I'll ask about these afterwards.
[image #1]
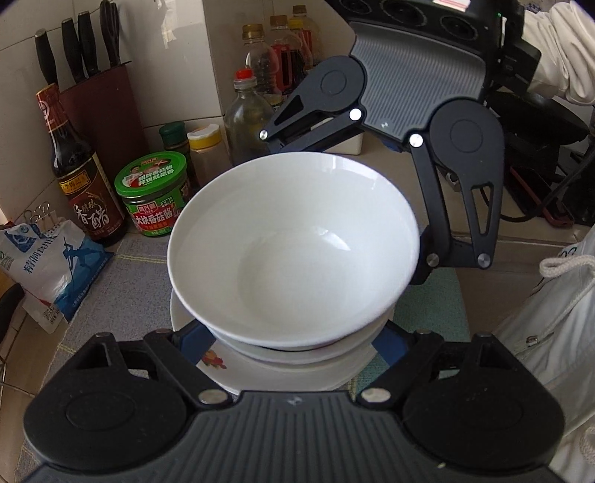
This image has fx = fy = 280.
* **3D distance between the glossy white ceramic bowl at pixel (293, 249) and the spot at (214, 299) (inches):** 2
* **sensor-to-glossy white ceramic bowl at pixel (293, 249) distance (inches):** 6
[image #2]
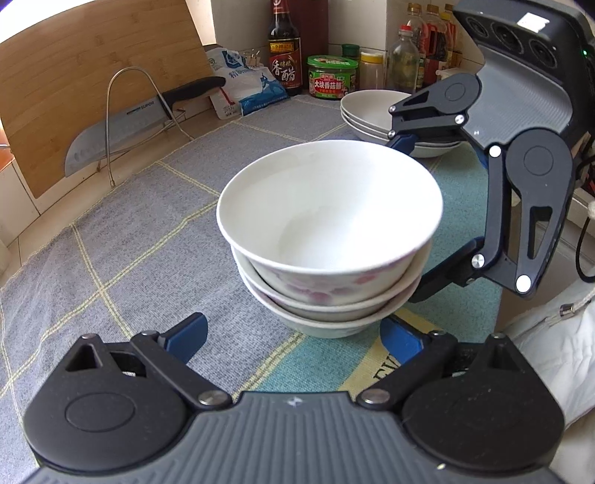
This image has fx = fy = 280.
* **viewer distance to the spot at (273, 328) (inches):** 7
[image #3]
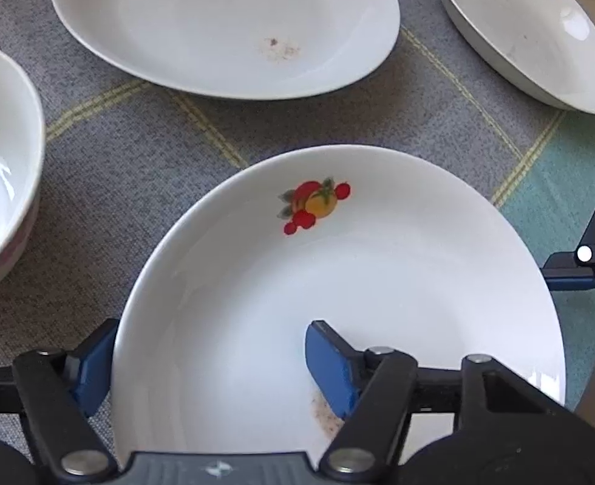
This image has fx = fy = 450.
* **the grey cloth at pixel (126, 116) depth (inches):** 7
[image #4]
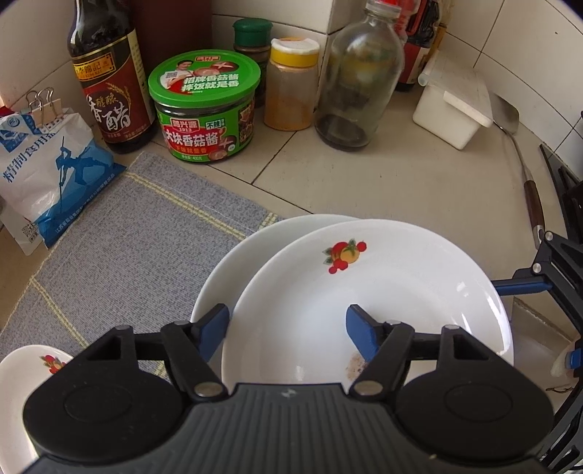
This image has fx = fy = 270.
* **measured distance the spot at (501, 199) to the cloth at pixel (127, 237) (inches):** 17
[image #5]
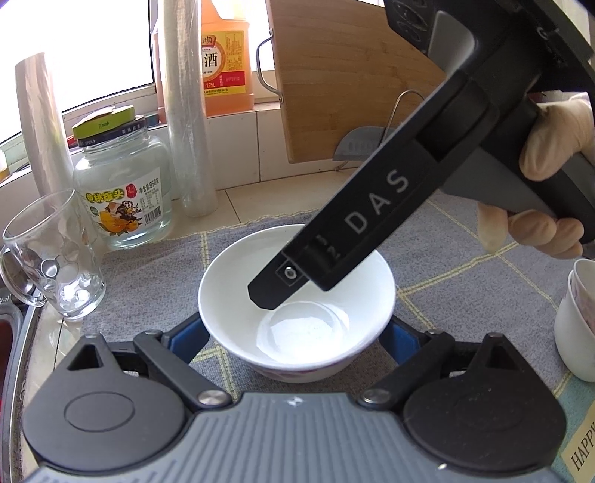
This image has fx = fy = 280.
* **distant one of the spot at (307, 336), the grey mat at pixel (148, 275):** grey mat at pixel (148, 275)
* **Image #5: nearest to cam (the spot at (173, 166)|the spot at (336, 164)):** spot at (173, 166)
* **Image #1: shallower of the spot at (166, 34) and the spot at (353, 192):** spot at (353, 192)
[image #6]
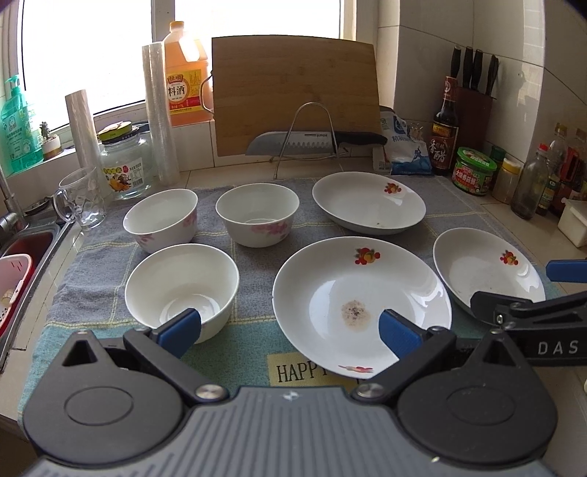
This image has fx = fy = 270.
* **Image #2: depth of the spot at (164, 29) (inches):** 12
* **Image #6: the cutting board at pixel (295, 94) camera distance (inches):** 19
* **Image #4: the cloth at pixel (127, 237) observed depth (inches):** 8
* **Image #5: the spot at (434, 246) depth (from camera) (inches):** 11
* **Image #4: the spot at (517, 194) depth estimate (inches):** 12
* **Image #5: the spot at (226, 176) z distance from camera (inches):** 15
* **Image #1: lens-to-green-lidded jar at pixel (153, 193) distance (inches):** 12
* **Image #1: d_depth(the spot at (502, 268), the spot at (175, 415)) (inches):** 12
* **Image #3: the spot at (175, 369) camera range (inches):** 5
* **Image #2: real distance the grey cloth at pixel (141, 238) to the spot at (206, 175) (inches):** 4
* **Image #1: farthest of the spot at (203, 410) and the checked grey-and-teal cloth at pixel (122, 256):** checked grey-and-teal cloth at pixel (122, 256)
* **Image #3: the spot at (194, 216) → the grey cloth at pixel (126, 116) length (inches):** 3
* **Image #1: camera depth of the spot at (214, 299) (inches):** 5
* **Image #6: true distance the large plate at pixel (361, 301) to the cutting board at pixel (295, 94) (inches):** 16
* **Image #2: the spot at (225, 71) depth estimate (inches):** 16
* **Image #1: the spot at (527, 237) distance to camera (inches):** 12
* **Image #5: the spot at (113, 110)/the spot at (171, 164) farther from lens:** spot at (171, 164)
